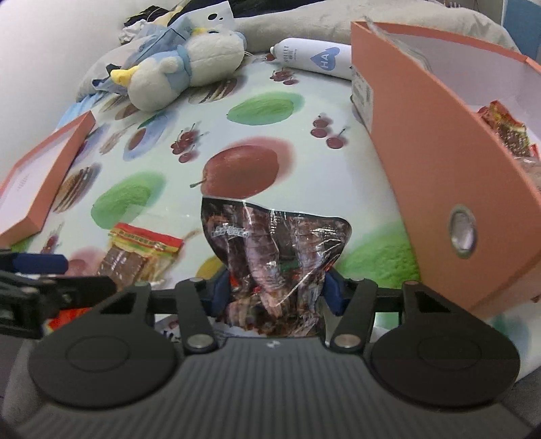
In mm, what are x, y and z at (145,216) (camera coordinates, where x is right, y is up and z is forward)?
(-132, -7, 233)

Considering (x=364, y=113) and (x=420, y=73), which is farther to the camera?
(x=364, y=113)

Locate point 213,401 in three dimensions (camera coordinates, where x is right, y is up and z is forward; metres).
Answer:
(-0.012, -0.037, 0.037)

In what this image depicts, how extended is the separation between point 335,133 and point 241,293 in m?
0.215

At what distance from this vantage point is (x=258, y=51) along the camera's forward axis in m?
0.486

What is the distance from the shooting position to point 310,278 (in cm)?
12.6

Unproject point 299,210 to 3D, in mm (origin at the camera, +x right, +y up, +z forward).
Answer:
(21, -1, 211)

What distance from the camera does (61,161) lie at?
0.315 m

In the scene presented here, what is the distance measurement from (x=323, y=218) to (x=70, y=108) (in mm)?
942

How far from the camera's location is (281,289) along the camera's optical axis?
4.86 inches

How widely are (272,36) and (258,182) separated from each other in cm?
40.2

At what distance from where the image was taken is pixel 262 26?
434 mm

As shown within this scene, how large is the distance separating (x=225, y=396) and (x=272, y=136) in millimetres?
275

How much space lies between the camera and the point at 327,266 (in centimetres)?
12.8

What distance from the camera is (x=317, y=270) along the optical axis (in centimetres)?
12.7

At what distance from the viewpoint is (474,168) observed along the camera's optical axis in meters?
0.082

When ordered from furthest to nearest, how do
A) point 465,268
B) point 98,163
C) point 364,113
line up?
point 98,163, point 364,113, point 465,268

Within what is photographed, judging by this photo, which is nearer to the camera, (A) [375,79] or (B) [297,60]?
(A) [375,79]

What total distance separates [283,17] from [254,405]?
0.609 meters

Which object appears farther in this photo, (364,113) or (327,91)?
(327,91)

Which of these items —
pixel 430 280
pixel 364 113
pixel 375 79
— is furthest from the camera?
pixel 364 113

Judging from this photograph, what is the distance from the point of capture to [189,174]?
0.869ft

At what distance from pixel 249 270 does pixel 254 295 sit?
0.014 metres
